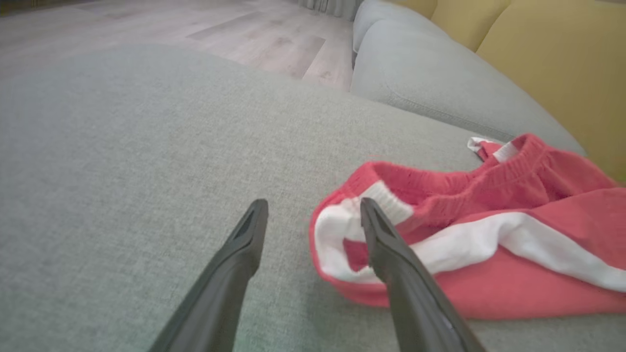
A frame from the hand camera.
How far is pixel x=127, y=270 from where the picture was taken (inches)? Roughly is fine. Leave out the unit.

4

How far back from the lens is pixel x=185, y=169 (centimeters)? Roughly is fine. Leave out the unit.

16

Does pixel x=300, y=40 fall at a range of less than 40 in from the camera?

no

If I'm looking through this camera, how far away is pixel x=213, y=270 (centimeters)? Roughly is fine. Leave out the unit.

7

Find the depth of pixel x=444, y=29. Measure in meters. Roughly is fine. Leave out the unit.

1.76

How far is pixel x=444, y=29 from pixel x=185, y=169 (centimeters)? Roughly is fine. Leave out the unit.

226

